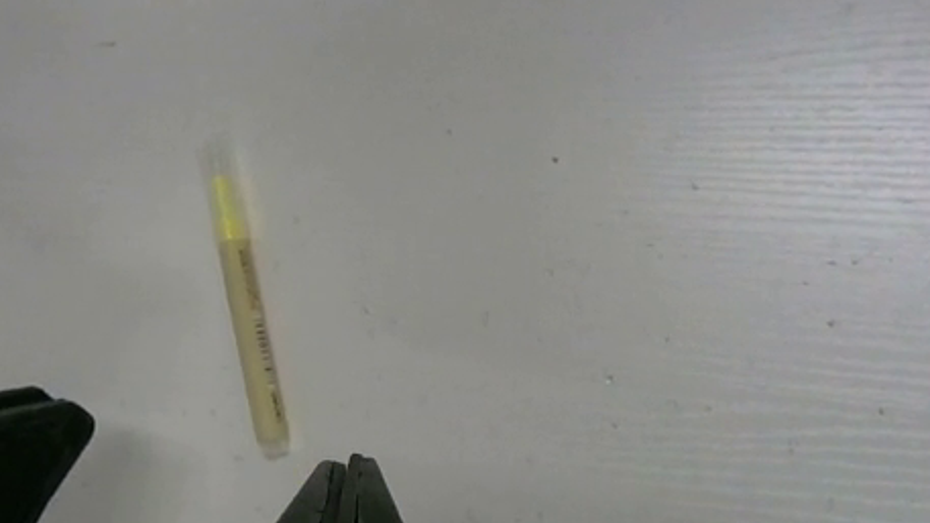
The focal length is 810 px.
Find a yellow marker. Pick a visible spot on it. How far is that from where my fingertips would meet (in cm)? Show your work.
Where the fingertips would meet: at (350, 476), depth ≈ 14.9 cm
Yellow marker: at (218, 161), depth ≈ 30.7 cm
Ahead = object depth - fingertip depth = 30.7 - 14.9 = 15.8 cm
Right of the fingertips ≈ -5.6 cm
Down from the fingertips ≈ -9.9 cm
Distance = √(ahead² + right² + down²) = √(15.8² + (-5.6)² + (-9.9)²) = 19.5 cm
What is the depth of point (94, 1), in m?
0.328
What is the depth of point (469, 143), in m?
0.270
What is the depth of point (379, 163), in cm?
28.2
